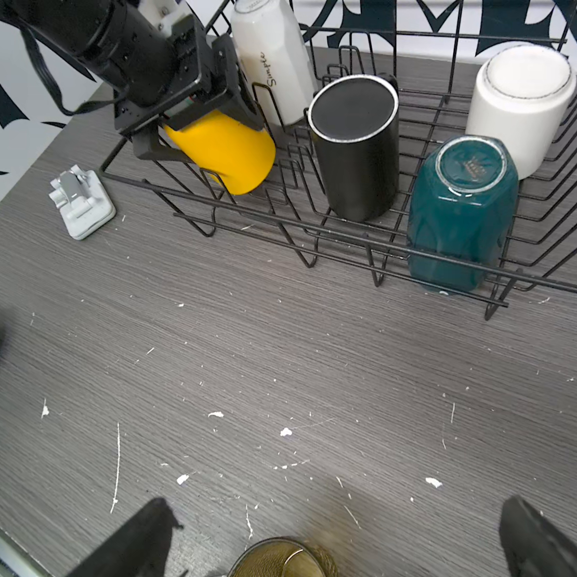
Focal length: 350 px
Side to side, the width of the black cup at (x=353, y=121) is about 7.5 centimeters.
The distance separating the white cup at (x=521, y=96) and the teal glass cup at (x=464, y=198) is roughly 14.1 centimeters.
